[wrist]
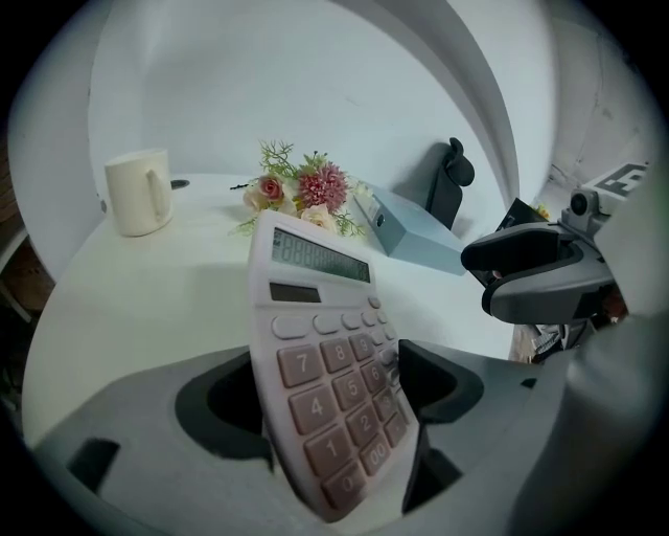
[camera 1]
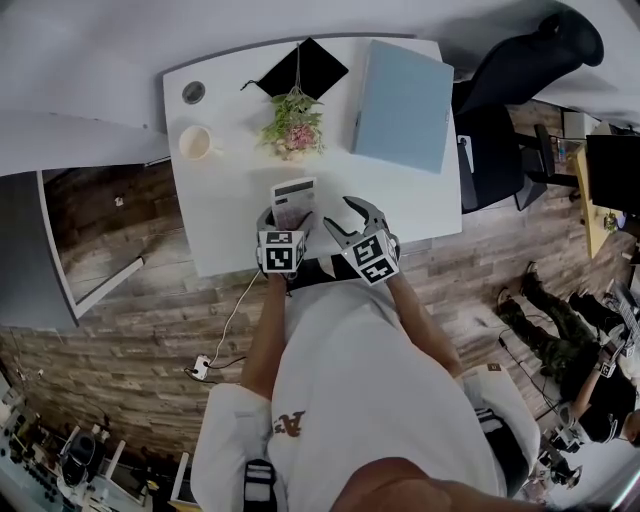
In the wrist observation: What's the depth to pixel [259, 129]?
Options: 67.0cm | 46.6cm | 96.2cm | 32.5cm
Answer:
32.5cm
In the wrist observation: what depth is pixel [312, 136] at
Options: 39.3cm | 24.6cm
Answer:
39.3cm
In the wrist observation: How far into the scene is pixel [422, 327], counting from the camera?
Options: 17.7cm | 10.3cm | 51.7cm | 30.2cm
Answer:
17.7cm
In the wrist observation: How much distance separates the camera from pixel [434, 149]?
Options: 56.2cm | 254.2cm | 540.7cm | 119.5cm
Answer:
56.2cm
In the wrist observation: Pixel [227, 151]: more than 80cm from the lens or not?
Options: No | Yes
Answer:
No
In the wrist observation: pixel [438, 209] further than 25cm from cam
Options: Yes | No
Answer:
Yes
